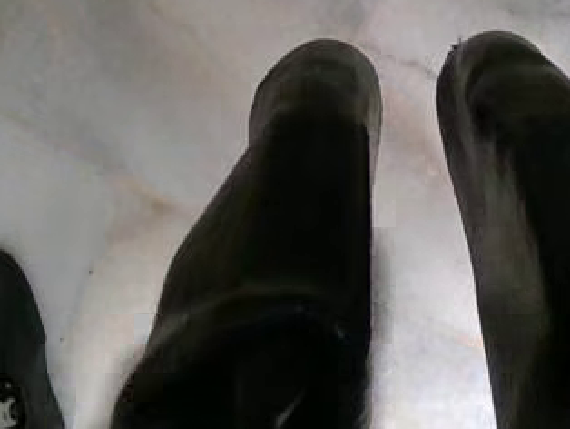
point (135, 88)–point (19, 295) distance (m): 0.21
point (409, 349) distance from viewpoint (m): 0.67
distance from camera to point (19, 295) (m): 0.69
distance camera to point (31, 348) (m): 0.69
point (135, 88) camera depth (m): 0.67
